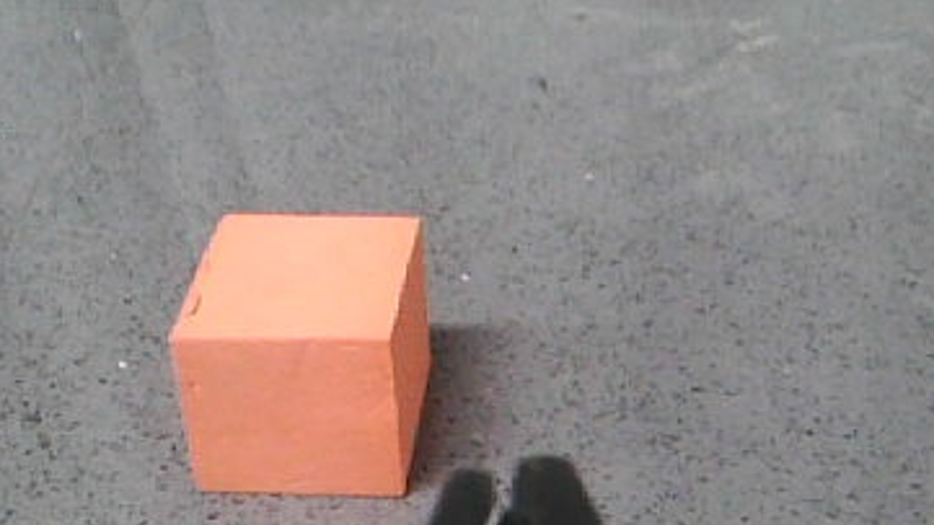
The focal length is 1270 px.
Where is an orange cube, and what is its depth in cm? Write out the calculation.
Pixel: (301, 334)
Edge pixels: (300, 215), (300, 492)
Span in pixels = 492 - 215 = 277 px
Actual span ≈ 8.1 cm
Distance = focal length * actual span / span in pixels = 1270 * 8.1 / 277 = 37.1 cm
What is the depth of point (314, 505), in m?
0.371
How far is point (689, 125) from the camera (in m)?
0.543
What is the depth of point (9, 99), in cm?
57.9
